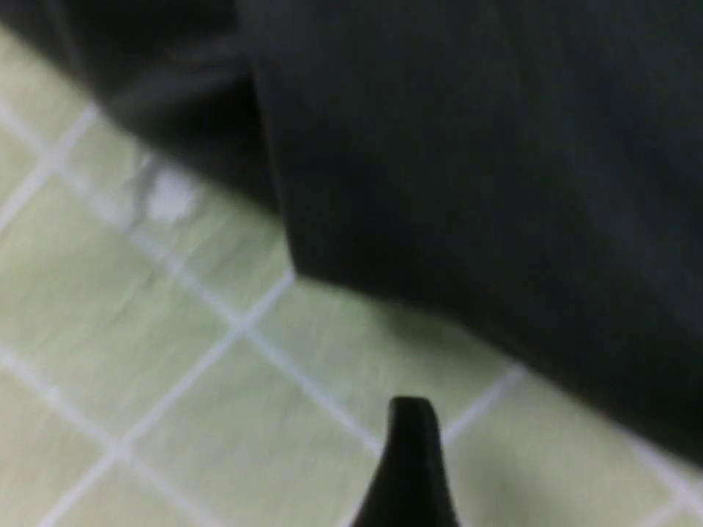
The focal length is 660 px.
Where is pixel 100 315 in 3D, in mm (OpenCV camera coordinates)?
(-53, 11, 139)

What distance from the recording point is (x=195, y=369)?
14.3 cm

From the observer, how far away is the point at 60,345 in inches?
5.56

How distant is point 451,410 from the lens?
14.3 centimetres

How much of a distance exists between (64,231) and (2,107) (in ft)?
0.085

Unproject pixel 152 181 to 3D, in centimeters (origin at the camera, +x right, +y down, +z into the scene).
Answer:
(-3.9, -1.6, 13.1)

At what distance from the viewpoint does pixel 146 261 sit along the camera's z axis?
0.446 ft

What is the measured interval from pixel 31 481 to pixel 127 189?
0.240 ft

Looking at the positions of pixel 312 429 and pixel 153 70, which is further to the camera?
pixel 312 429

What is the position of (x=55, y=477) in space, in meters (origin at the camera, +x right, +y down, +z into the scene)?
(-0.067, 0.049, 0.150)

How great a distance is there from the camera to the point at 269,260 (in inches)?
5.35

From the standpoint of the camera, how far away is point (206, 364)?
0.467 ft

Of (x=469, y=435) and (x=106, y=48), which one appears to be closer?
(x=106, y=48)

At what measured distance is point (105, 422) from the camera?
146 millimetres

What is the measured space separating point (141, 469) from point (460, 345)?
0.251ft

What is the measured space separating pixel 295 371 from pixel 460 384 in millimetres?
35

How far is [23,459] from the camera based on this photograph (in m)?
0.149

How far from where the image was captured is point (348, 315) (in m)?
0.139

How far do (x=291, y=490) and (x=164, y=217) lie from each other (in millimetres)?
67

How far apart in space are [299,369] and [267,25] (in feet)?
0.228
